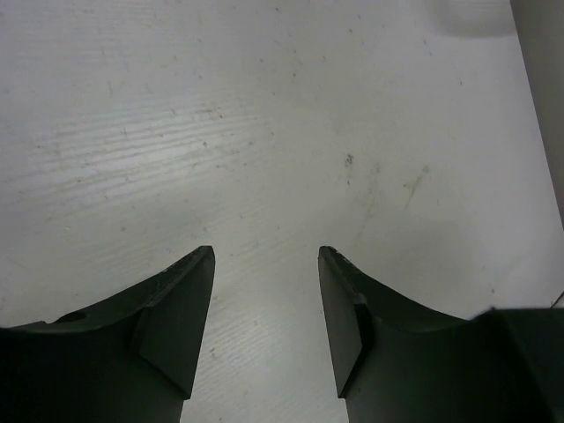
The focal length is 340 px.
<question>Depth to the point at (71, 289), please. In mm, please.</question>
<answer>about 162 mm</answer>
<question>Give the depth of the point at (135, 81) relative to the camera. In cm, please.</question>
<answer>about 18.5 cm</answer>
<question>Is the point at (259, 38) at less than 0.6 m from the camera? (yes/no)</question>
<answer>yes</answer>
